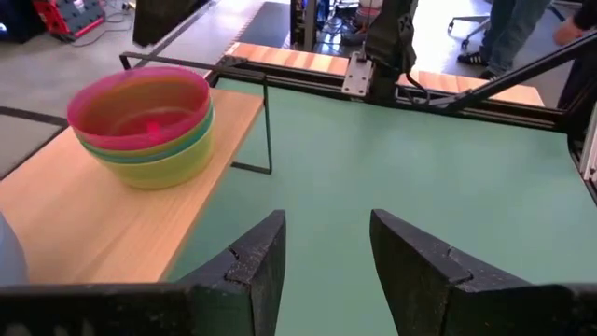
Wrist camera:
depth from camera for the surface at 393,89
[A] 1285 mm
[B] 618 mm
B
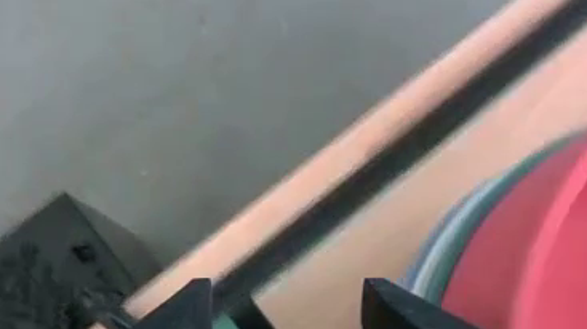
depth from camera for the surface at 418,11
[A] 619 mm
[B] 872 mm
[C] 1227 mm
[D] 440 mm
C
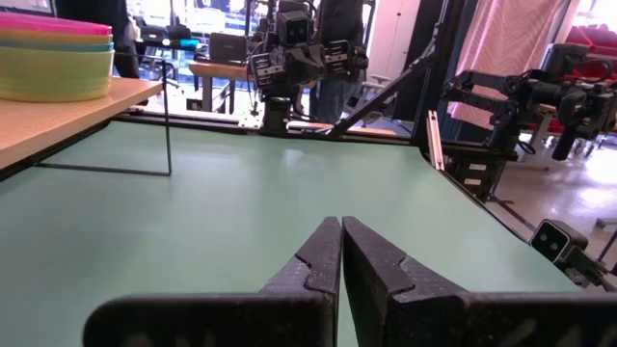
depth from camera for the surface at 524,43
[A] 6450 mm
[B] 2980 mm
B
